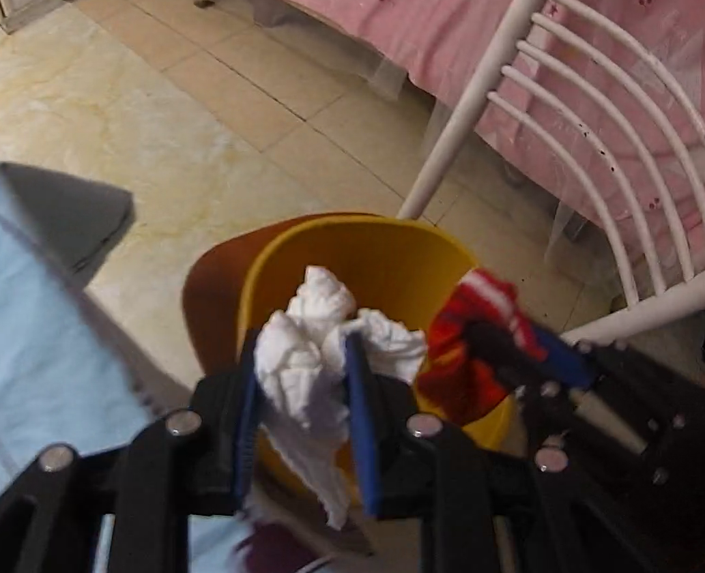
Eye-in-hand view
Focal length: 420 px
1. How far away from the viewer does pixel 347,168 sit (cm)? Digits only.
117.9
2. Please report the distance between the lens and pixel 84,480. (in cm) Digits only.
6.3
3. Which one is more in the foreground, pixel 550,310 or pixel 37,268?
pixel 37,268
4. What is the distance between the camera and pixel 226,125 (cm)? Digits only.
114.3
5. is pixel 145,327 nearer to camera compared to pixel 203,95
yes
